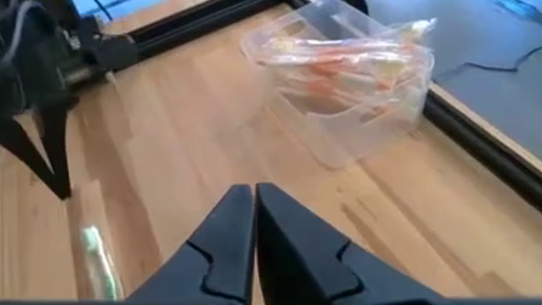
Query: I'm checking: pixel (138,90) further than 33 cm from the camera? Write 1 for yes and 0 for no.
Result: 1
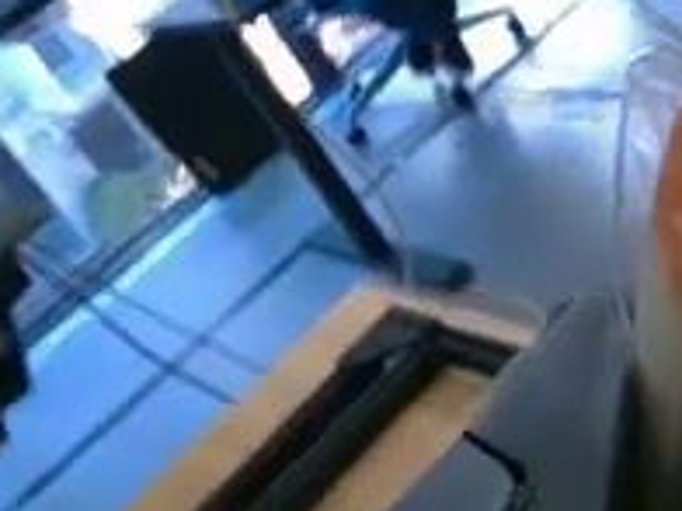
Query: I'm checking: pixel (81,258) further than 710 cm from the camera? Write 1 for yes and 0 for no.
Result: 0
